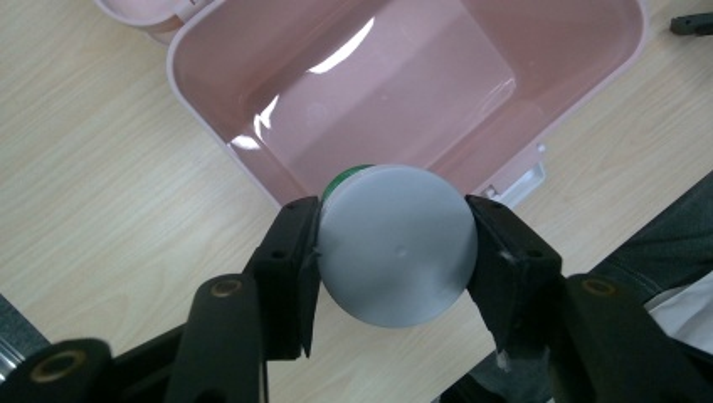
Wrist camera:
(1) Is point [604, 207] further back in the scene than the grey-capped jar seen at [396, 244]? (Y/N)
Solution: Y.
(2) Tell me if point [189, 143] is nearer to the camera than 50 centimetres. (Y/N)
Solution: Y.
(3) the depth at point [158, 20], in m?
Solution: I'd estimate 0.18 metres.
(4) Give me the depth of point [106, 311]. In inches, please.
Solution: Depth: 12 inches.
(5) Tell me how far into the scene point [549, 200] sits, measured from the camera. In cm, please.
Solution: Estimated at 33 centimetres.
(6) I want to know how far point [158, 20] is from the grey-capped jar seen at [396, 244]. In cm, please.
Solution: I get 17 centimetres.
